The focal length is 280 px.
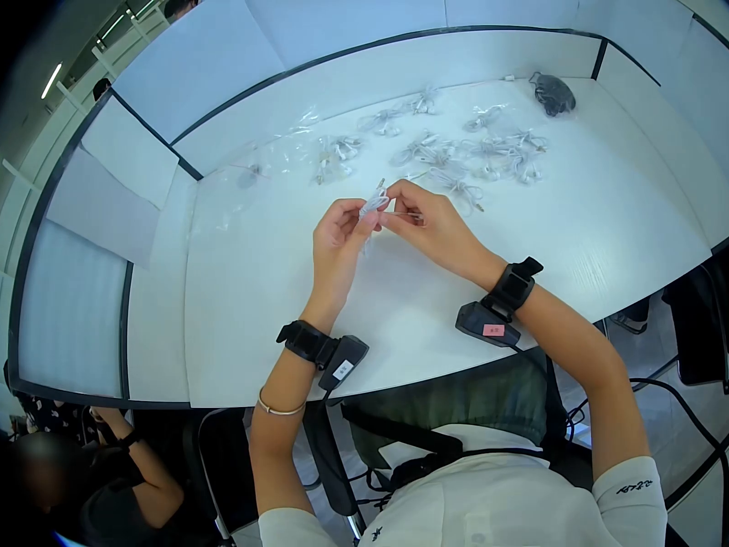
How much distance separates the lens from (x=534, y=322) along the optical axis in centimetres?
24.8

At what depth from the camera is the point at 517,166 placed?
0.34 meters

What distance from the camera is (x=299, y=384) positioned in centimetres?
29.1

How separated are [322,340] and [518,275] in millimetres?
214

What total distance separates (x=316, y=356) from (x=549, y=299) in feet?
0.83

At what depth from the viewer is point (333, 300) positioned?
0.933ft

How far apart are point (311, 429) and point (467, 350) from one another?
25.0cm

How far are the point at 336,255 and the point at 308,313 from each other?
69mm

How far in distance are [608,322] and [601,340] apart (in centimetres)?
74.0

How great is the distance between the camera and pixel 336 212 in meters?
0.30

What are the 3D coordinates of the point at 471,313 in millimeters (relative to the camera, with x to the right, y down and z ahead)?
(106, 41, 263)

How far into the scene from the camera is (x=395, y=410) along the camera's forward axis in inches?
16.42

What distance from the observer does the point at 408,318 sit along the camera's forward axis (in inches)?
12.95

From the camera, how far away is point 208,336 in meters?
0.42

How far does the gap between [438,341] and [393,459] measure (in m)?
0.22

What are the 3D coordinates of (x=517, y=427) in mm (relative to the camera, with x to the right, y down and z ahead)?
(223, 235, 327)

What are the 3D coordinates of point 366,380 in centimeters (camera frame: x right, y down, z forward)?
(0.1, 12.9, 32.2)

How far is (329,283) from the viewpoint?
0.922 ft
